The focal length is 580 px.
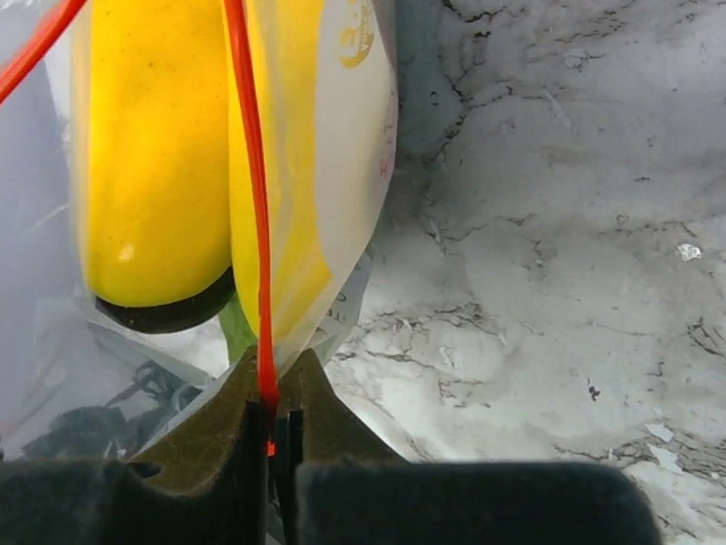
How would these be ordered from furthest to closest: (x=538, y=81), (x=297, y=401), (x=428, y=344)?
(x=428, y=344) → (x=538, y=81) → (x=297, y=401)

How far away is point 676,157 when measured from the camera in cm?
18.9

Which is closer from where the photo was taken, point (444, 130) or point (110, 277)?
point (110, 277)

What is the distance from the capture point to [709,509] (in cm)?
21.0

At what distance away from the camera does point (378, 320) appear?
30.9 centimetres

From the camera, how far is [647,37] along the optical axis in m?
0.186

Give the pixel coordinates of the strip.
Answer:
[255, 165]

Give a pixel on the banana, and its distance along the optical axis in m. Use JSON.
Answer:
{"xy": [153, 138], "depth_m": 0.154}

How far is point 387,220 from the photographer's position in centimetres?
28.5

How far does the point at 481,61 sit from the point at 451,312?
0.356 ft

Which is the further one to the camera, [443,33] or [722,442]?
[443,33]

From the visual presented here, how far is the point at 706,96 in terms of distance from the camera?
7.05 inches

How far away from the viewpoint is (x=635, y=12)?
18.6cm

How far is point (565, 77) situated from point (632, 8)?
2.8cm

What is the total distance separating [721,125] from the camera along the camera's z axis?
0.178 meters

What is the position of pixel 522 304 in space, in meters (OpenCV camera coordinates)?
(0.065, 0.013, 0.243)

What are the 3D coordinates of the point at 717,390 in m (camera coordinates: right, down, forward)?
(0.116, 0.039, 0.198)

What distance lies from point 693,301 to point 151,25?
0.610 feet

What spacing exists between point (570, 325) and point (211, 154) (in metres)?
0.151
